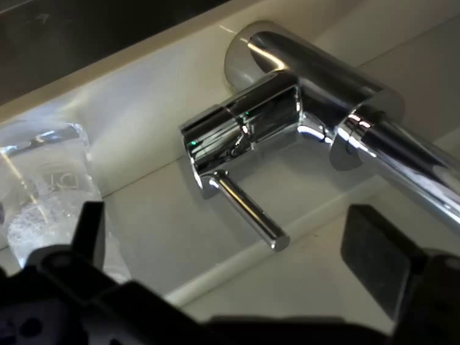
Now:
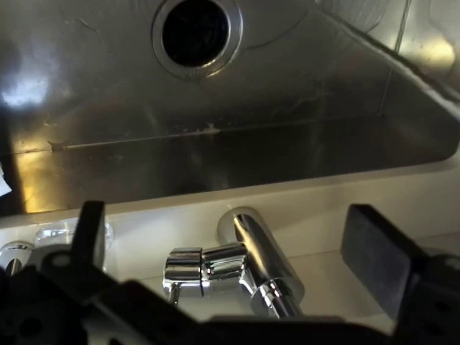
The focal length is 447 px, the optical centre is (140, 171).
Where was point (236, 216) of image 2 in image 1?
[250, 40]
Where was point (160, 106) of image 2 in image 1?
out of view
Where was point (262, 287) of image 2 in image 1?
[341, 127]
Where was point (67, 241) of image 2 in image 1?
[5, 159]
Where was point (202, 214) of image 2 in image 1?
[196, 54]
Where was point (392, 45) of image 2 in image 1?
out of view
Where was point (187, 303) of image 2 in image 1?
[214, 191]
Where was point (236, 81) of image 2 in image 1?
out of view
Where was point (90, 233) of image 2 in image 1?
on the gripper
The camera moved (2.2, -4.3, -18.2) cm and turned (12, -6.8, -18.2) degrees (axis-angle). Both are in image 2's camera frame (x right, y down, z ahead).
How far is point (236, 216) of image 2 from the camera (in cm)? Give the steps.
Same point in image 1: (250, 40)
Lens distortion: small
Corrected for the turn = (250, 40) rotated by (-12, 6.8, 18.2) degrees = (325, 182)
Parallax in x = 325 − 236 = 89 px
Pixels from centre = 325 − 140 = 185 px
Depth = (focal length × move right − pixels from centre × move ahead) ÷ parallax = (447 × 2.2 − 185 × (-18.2)) ÷ 89 = (983.4 − (-3367)) ÷ 89 = 4350.4 ÷ 89 = 48.9 cm
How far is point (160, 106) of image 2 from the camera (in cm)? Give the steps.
Same point in image 1: out of view, so can't triangulate
Depth ≈ 60.6 cm
